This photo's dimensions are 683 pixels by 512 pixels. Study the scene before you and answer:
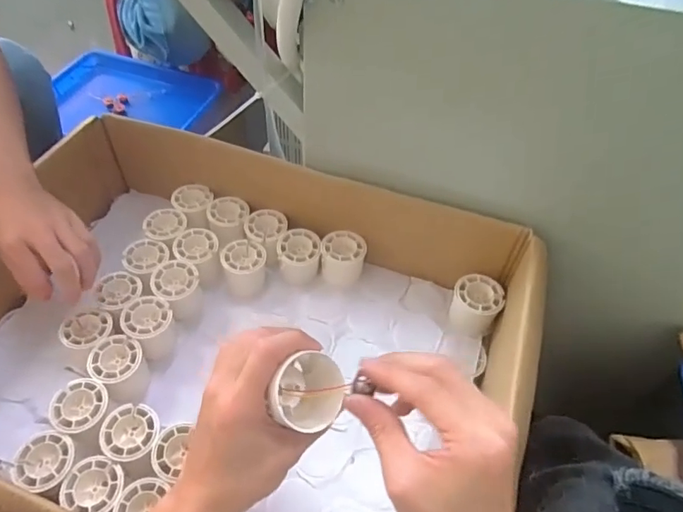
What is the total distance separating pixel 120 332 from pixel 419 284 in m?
0.360

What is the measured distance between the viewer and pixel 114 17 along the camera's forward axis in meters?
1.143

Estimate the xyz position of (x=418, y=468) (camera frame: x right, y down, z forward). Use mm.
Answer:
(41, 116, 277)

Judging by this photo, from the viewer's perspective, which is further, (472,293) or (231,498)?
(472,293)

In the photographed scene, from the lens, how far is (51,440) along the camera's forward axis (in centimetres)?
44.9

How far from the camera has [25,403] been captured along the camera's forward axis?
523mm

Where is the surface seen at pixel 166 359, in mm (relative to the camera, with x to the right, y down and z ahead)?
(-202, 119, 563)

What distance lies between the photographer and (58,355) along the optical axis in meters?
0.547

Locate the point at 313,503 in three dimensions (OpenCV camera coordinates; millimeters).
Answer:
(-27, 235, 475)

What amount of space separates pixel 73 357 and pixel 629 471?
53.8cm

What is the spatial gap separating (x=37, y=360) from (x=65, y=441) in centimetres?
14.4

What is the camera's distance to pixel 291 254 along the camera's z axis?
61.4 centimetres

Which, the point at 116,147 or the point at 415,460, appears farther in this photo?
the point at 116,147

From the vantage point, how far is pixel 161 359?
1.839 feet

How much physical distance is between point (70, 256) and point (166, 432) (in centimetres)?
19.8

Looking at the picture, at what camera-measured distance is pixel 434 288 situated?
2.096ft

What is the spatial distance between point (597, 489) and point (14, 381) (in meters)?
0.573

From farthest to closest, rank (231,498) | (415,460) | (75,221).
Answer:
(75,221)
(231,498)
(415,460)

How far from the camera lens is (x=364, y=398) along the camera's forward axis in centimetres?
30.6

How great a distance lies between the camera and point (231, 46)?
53.4 cm

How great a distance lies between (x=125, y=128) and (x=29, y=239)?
0.813ft

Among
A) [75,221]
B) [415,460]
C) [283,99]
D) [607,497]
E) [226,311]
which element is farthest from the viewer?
[226,311]
